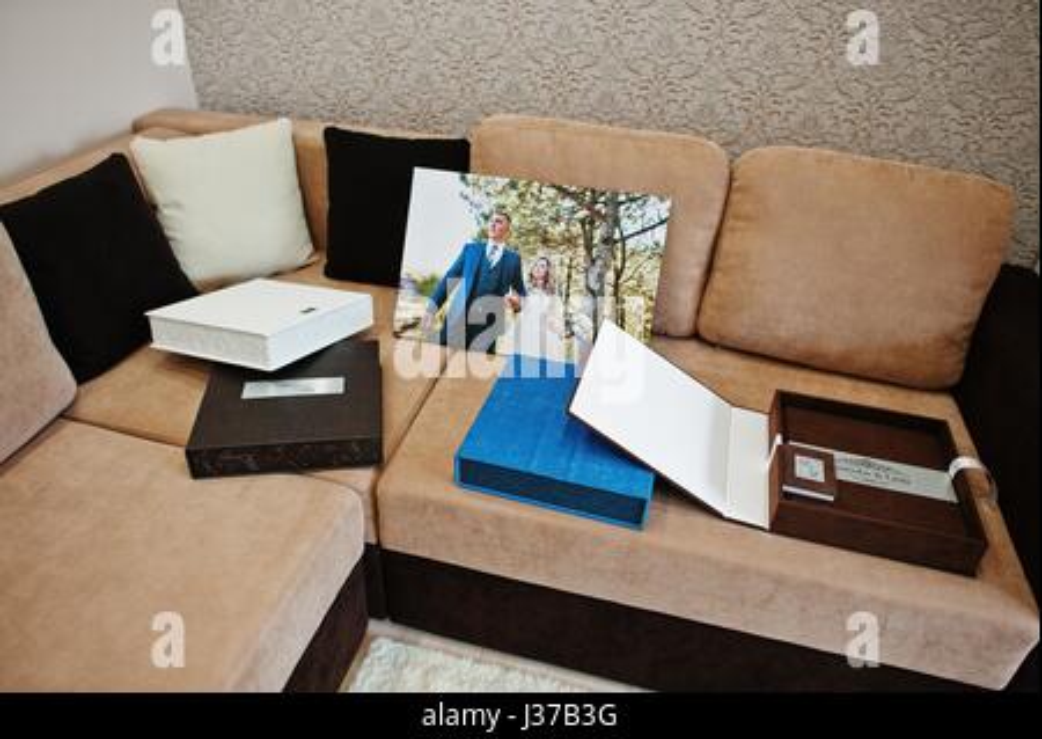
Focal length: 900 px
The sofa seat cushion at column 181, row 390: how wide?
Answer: About 73 centimetres.
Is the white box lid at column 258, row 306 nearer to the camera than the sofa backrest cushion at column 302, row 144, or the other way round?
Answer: The white box lid.
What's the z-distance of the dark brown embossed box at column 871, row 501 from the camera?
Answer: About 154 centimetres.
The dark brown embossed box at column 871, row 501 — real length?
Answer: About 42 centimetres.
